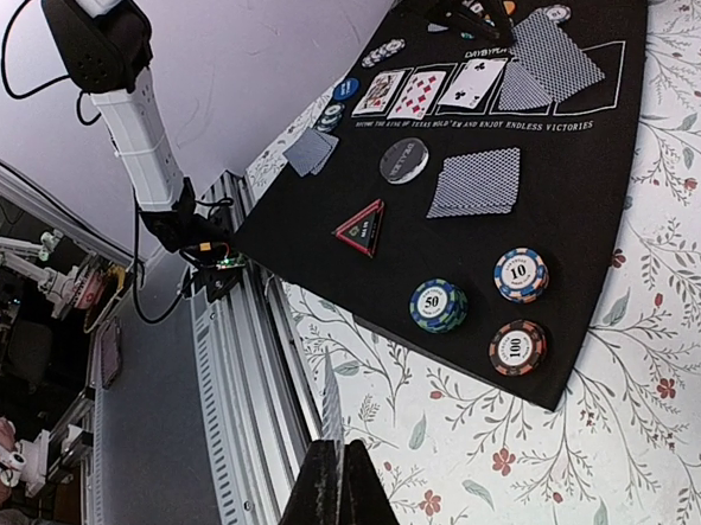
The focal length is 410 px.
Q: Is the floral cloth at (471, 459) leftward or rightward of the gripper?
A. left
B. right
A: B.
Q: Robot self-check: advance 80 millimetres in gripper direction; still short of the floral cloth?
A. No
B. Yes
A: B.
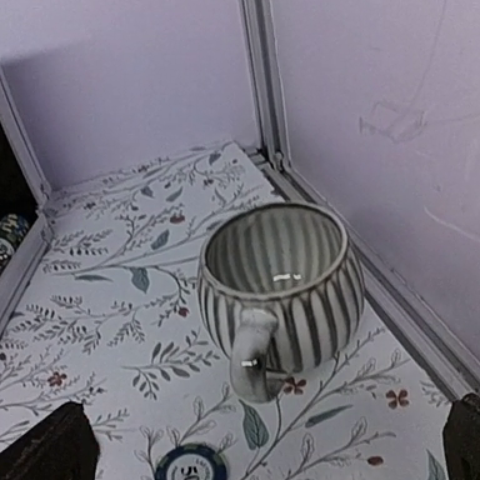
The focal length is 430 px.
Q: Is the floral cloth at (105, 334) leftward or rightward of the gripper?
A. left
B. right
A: A.
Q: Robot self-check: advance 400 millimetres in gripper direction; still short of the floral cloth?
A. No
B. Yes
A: A.
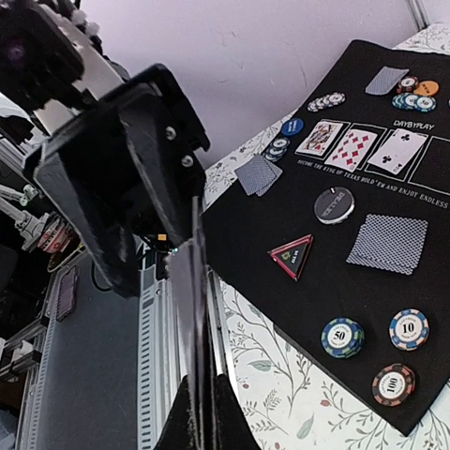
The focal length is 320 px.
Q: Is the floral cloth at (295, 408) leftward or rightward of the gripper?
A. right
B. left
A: A.
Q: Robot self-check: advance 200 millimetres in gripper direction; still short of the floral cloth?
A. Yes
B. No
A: B.
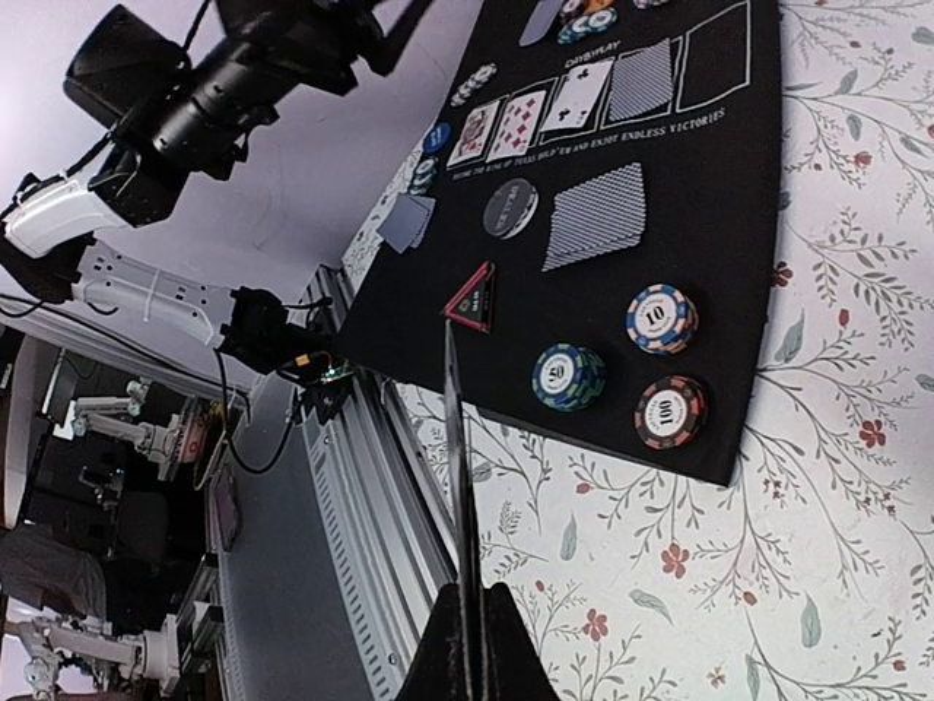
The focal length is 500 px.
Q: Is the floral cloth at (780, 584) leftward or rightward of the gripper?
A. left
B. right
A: B.
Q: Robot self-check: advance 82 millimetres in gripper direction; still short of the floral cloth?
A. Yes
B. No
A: B.
